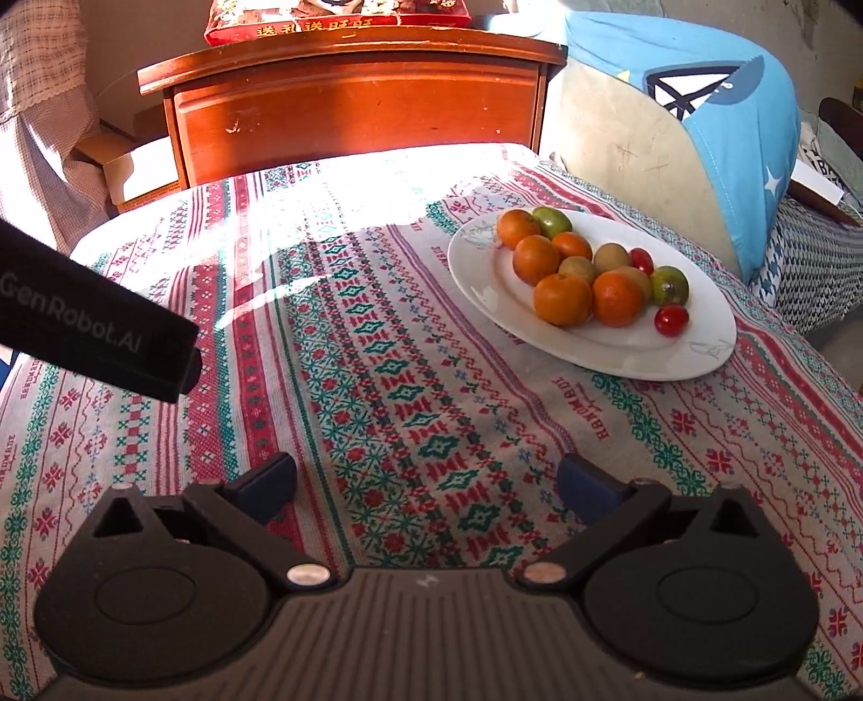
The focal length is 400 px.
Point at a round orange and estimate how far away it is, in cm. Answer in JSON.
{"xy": [562, 300], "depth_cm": 19.7}
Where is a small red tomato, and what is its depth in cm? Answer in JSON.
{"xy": [670, 320], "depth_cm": 20.0}
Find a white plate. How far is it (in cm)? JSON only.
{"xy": [696, 362], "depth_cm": 18.0}
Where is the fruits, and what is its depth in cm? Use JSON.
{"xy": [588, 273], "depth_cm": 21.6}
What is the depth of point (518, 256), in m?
0.23
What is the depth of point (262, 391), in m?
0.18
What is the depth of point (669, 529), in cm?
7.2
